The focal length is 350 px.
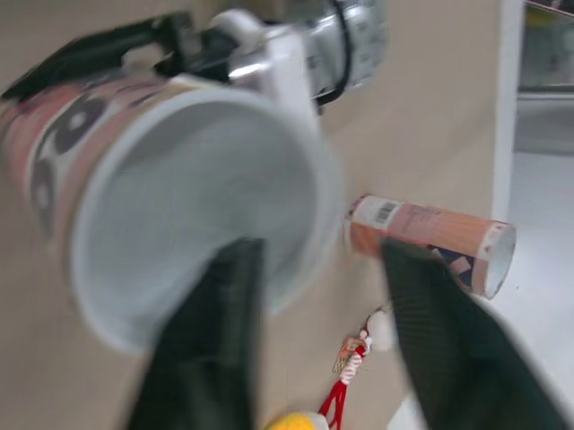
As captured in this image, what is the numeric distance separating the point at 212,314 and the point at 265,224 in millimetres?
46

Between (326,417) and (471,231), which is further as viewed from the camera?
(326,417)

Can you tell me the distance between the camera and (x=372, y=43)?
0.207 meters

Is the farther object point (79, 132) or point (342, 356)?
point (342, 356)

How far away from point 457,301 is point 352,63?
16.8 cm

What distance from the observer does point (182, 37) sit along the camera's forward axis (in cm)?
14.7

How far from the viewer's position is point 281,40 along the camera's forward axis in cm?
12.7

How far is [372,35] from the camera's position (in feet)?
0.673

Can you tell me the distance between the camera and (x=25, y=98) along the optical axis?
0.442 ft

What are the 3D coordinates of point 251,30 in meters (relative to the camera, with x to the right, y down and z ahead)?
(-0.018, -0.087, 0.162)

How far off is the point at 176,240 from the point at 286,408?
1.053 feet

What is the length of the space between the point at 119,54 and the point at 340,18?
4.51 inches

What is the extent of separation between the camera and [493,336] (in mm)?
61

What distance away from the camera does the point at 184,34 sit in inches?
5.80

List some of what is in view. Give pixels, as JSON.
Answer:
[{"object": "tube", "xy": [196, 233]}]

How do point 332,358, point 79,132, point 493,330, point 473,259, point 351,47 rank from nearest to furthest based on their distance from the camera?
point 493,330 → point 79,132 → point 351,47 → point 473,259 → point 332,358

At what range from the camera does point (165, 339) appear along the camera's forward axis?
60mm

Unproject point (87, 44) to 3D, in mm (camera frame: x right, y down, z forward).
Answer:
(-85, -72, 146)
